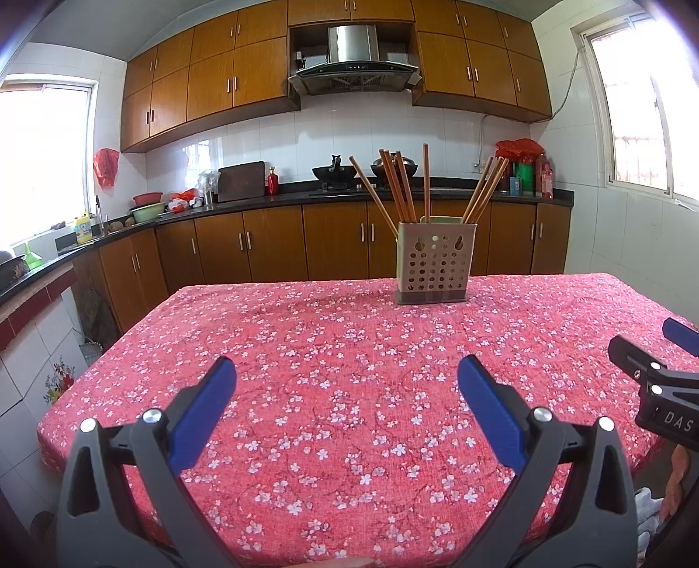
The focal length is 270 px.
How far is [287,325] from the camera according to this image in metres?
0.411

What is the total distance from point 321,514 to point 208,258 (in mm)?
1834

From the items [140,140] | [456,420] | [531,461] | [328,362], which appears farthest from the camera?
[140,140]

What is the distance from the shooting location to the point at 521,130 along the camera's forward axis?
1763mm

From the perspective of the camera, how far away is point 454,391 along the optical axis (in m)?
0.260

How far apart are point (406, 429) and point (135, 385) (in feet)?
1.117

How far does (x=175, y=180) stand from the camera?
2.020 meters

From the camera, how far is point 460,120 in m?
1.794

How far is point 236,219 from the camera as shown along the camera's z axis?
5.161 feet

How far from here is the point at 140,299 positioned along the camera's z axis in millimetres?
1429

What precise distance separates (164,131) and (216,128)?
0.486 metres

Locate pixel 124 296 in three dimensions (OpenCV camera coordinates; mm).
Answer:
(-1427, 69, 1273)

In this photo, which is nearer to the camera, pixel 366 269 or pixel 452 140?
pixel 366 269

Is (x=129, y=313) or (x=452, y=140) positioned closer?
(x=129, y=313)

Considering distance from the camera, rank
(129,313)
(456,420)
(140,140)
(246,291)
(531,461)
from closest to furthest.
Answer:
(531,461)
(456,420)
(246,291)
(129,313)
(140,140)

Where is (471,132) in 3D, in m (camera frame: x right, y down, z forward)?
(1.045, -1.287, 1.825)

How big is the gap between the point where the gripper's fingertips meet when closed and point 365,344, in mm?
234

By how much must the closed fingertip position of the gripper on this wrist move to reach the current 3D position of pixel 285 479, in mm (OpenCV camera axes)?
(-50, 123, 41)

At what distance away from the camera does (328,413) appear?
246mm

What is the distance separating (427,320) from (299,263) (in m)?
1.356

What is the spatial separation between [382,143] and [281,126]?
83.1cm

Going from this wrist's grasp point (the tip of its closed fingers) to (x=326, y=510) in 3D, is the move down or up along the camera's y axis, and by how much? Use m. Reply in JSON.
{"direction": "down", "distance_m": 0.133}

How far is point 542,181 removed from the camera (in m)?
1.522

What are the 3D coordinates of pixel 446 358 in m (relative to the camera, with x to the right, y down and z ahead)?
(0.124, 0.092, 0.313)

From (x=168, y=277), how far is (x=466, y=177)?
252.6 centimetres

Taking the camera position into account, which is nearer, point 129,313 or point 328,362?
point 328,362

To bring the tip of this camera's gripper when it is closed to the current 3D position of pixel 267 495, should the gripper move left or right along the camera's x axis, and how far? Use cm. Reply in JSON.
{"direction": "left", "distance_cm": 6.3}
